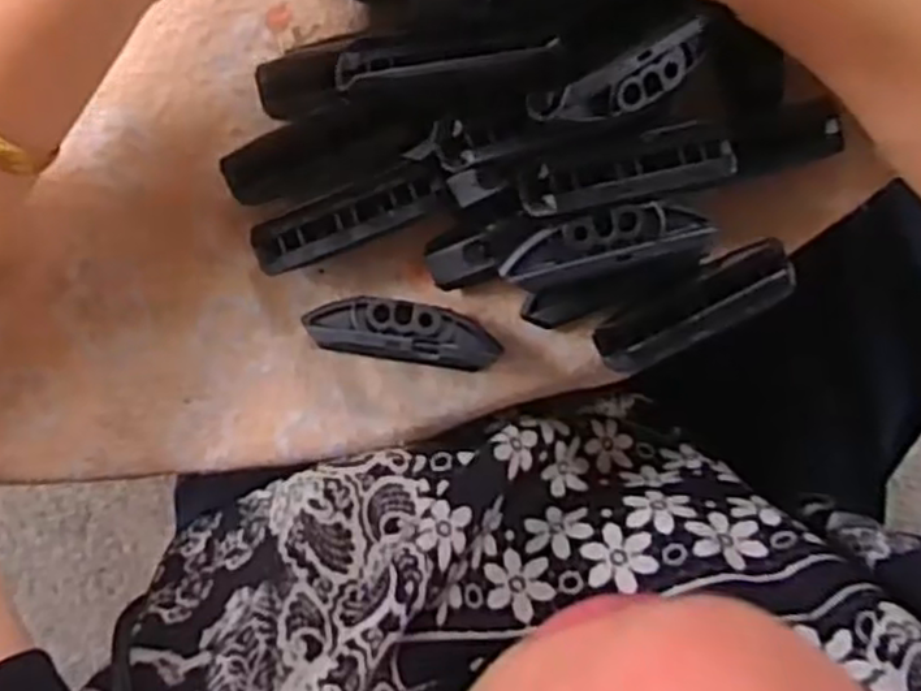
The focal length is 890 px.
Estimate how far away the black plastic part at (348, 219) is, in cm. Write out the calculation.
Edge pixels: (254, 255), (445, 179)
True size ≈ 7.6 cm
Size in pixels = sqrt((445 - 254)^2 + (255 - 179)^2) = 206 px
Distance = focal length * true size / size in pixels = 890 * 7.6 / 206 = 32.8 cm
